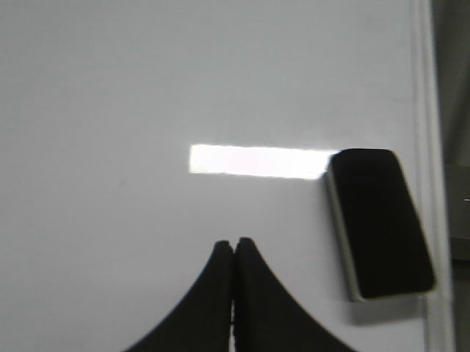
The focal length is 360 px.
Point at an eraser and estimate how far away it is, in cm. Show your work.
Pixel: (380, 224)
Endpoints: (361, 149), (395, 296)
Size in pixels = √((395 − 361)² + (296 − 149)²) = 151 px
Physical size ≈ 11.0 cm
Depth = focal length × physical size / size in pixels = 360 × 11.0 / 151 = 26.2 cm
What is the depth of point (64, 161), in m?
0.31
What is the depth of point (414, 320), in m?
0.26
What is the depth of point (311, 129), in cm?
32.4
